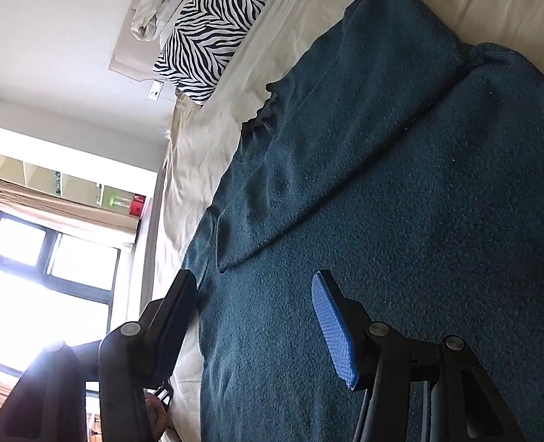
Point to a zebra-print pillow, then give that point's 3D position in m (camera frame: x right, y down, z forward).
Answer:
[216, 20], at (-0.176, -0.677, 0.719)

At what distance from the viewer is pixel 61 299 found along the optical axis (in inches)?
80.41

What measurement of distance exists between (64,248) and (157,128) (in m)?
1.675

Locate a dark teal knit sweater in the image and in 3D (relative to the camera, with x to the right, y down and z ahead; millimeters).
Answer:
(414, 196), at (99, -15, 169)

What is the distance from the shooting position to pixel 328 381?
189 millimetres

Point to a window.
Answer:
(35, 280)

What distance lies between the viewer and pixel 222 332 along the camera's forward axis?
1.217 feet

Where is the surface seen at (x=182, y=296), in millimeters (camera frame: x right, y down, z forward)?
(-34, 30, 98)

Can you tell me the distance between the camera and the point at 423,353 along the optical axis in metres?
0.074

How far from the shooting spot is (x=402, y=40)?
18.0cm

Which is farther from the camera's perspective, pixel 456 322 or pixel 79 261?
pixel 79 261

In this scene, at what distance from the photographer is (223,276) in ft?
1.338

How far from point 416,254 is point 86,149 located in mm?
2574

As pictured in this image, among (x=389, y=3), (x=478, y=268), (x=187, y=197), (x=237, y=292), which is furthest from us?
(x=187, y=197)

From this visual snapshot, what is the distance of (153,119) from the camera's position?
2211mm

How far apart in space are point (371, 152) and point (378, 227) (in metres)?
0.061

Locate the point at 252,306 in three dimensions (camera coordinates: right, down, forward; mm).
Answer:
(-23, 104, 320)

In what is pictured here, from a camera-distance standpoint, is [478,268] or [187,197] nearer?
[478,268]

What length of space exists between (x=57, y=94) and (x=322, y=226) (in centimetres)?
276.7

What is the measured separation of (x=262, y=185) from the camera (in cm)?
34.6
